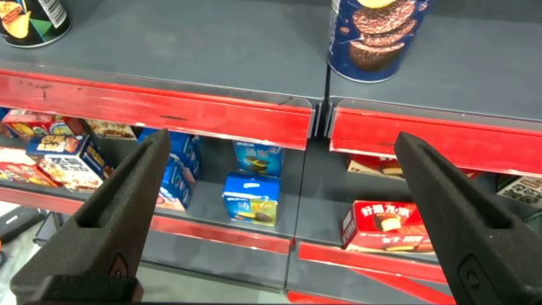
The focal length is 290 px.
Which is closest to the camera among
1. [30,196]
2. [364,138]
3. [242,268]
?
[364,138]

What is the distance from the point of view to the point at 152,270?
97.8 cm

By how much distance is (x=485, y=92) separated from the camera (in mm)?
250

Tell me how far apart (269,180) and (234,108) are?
0.285 metres

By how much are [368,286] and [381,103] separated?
686 mm

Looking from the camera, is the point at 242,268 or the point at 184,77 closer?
the point at 184,77

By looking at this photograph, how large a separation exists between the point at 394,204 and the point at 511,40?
0.306 meters

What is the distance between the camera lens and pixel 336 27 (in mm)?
231

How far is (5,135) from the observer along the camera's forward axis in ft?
2.134

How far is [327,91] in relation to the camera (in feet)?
0.867

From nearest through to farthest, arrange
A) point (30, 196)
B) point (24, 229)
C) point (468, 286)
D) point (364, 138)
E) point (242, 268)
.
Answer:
point (468, 286), point (364, 138), point (30, 196), point (242, 268), point (24, 229)

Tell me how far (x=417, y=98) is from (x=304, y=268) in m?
0.664

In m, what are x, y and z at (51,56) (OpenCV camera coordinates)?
(-0.226, -0.099, 0.290)

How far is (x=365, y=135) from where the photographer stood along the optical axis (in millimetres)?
261

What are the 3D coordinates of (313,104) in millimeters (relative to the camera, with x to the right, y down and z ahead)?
(37, -42, 257)

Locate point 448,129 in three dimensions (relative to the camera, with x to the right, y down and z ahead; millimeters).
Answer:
(150, -19, 249)

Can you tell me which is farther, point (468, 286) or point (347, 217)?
point (347, 217)

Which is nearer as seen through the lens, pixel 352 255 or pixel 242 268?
pixel 352 255

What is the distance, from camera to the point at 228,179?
0.531 metres

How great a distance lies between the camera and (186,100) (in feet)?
0.876

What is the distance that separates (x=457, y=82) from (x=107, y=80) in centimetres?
32.2

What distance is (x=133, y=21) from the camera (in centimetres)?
31.5

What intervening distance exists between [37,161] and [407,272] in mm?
775
